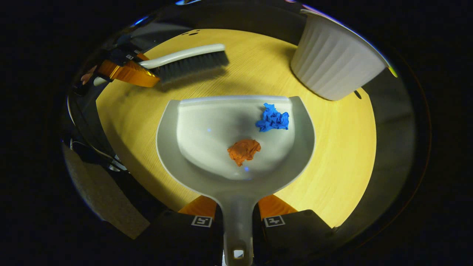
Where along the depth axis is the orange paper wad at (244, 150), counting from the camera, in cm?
16.9
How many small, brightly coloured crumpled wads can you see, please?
There are two crumpled wads.
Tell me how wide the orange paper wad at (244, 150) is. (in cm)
4.7
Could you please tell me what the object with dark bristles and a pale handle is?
A brush
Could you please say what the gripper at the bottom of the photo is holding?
A white dustpan
